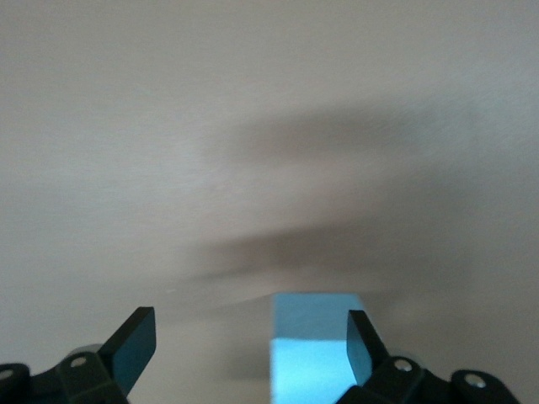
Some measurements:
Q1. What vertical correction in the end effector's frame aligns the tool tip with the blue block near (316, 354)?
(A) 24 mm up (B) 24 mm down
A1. (B)

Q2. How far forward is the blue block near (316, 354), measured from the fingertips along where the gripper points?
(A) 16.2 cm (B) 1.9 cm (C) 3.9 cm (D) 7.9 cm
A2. (B)

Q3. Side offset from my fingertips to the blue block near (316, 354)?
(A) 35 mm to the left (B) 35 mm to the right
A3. (B)

